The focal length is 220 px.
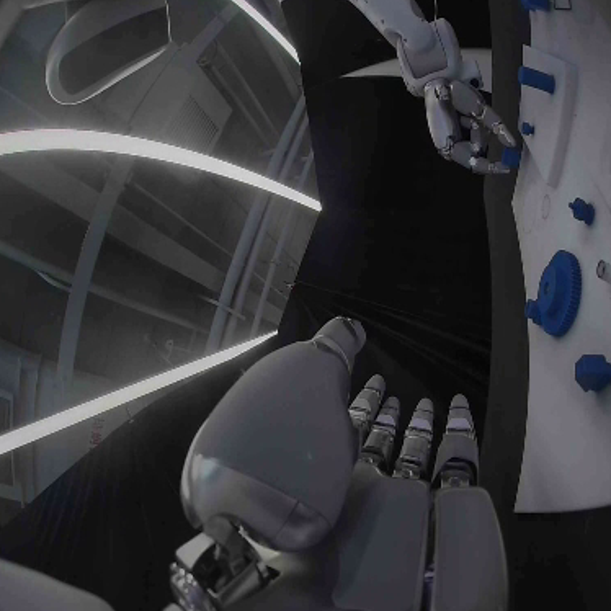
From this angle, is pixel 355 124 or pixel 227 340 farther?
pixel 227 340

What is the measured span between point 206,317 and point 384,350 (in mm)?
1854

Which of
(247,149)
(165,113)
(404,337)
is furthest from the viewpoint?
(247,149)

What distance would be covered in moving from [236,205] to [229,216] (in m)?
0.124

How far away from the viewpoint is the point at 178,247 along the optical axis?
6.476 ft

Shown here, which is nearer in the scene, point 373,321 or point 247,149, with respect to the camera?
point 373,321

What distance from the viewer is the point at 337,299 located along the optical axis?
4.478 feet

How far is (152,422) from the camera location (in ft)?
2.643

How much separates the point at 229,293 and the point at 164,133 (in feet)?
5.113

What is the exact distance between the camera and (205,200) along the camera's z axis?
6.782ft

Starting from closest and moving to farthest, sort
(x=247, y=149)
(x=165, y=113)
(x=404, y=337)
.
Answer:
(x=404, y=337)
(x=165, y=113)
(x=247, y=149)

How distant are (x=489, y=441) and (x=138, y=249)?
8.160ft

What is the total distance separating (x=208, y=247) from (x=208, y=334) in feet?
2.416

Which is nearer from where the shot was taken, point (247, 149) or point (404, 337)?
point (404, 337)

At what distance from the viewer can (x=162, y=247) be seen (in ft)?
6.167

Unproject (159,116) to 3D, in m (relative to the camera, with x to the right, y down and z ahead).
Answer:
(-1.470, -1.555, 1.646)

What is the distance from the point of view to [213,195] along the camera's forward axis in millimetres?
2104

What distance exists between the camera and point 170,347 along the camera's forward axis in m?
2.034

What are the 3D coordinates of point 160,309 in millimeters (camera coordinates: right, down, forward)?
(-1470, 9, 1954)

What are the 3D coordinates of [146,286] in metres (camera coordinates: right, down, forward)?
(-1.574, -0.177, 1.844)

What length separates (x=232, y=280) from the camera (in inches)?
85.62

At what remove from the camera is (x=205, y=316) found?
7.166ft

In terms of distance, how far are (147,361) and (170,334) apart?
366 mm
